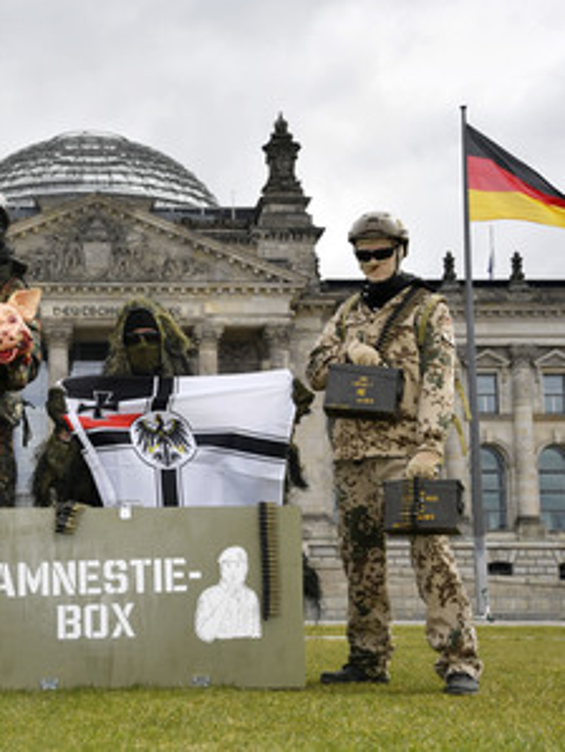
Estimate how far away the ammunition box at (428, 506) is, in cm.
579.2
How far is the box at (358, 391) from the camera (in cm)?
576.1
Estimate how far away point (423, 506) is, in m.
5.72
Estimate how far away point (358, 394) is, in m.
5.69
